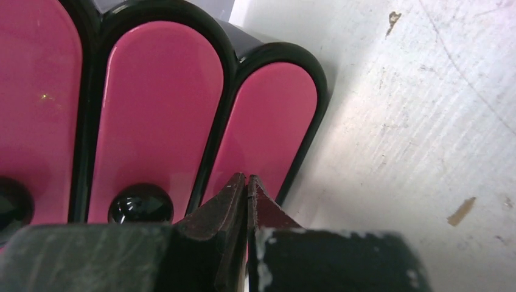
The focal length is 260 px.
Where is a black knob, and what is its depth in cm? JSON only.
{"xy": [142, 203], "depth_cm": 12.5}
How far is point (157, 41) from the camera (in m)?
0.108
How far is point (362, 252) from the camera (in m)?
0.032
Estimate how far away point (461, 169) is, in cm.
9.4
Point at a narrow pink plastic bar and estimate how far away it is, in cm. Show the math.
Position in the image: (165, 76)
Endpoints: (100, 118), (209, 133)
Size in pixels = √((209 - 100)² + (133 - 118)²) = 110 px
True size ≈ 4.9 cm
Depth = focal length × true size / size in pixels = 260 × 4.9 / 110 = 11.6 cm
